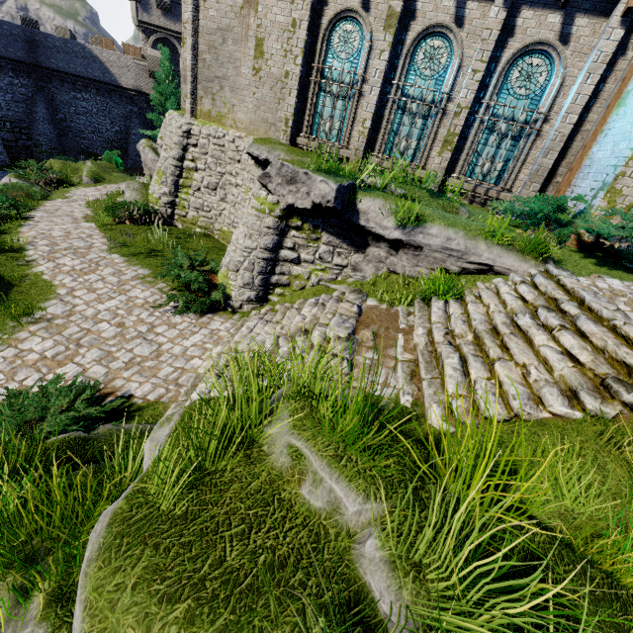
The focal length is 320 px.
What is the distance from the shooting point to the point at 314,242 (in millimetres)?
9078

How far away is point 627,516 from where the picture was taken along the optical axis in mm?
2959

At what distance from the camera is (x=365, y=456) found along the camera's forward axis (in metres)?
2.34

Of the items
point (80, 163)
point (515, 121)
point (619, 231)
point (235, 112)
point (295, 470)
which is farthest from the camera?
point (80, 163)

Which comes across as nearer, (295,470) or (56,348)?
(295,470)

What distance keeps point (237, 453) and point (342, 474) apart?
2.70 ft

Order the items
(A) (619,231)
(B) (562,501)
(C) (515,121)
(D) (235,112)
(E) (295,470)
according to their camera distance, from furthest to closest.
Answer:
(D) (235,112)
(C) (515,121)
(A) (619,231)
(B) (562,501)
(E) (295,470)

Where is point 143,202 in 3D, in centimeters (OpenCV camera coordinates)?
(-773, -512, 1417)

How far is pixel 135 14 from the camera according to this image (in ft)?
102

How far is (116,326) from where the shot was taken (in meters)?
7.97

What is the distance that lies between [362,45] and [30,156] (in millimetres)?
37046

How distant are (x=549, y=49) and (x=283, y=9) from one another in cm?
873

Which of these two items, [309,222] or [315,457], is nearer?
[315,457]

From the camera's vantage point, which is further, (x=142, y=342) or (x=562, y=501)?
(x=142, y=342)

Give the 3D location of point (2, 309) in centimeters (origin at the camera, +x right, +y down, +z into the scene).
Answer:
(-724, -17, 730)

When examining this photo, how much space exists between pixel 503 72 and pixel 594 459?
37.5ft

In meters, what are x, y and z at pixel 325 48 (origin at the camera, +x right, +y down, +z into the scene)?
(0.33, -9.46, 11.20)

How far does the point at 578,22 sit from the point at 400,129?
17.1ft

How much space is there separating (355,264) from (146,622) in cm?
855

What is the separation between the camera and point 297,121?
1244cm

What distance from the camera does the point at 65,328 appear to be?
757cm

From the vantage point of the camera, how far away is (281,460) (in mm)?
2369

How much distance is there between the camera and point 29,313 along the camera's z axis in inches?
293
